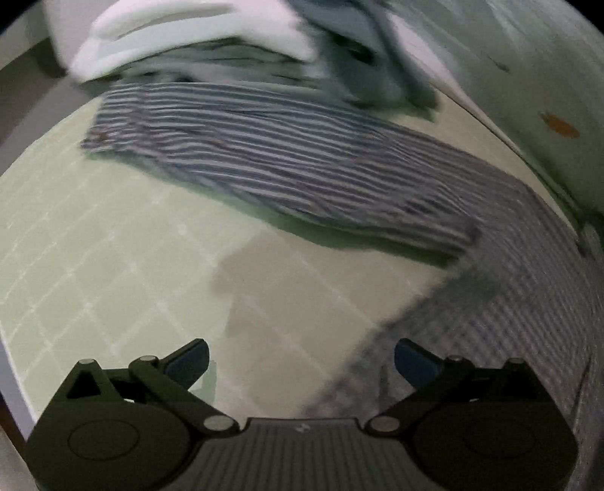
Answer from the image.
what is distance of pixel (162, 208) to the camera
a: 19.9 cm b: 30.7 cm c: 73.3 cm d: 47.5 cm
a
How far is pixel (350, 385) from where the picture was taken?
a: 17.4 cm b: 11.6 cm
a
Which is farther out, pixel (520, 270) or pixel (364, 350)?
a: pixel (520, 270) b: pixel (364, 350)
a
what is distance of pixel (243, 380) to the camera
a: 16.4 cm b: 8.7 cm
a
